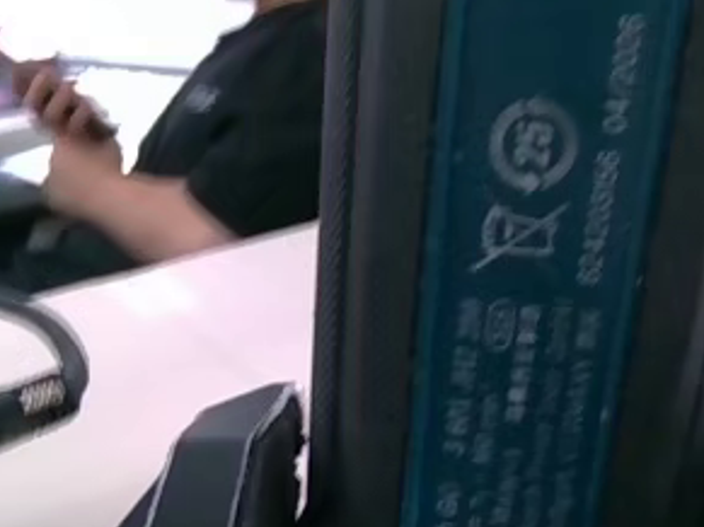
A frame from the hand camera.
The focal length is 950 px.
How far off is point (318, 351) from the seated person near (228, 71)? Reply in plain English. Roughly 36.0 inches.
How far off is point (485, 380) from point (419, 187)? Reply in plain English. Roughly 0.5 inches.
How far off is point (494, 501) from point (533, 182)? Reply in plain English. Roughly 0.9 inches.
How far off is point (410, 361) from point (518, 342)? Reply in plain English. Roughly 0.3 inches.
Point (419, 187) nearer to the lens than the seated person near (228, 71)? Yes.
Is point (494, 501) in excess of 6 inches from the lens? No.
